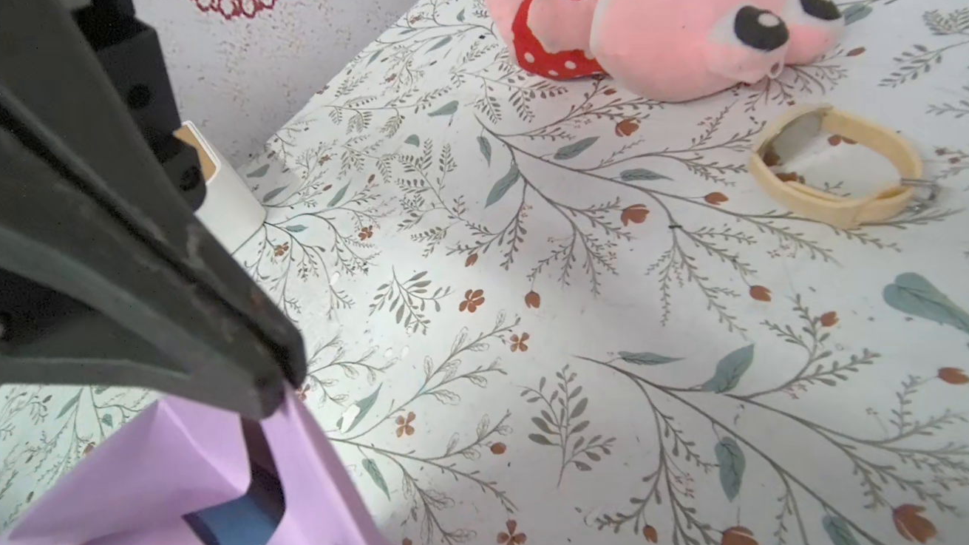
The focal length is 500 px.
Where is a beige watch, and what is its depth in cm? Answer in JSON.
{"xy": [800, 123], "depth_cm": 23.6}
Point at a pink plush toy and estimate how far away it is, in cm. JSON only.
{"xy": [692, 19], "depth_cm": 25.7}
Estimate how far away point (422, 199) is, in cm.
38.0
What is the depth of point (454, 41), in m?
0.505
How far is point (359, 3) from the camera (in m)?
0.644
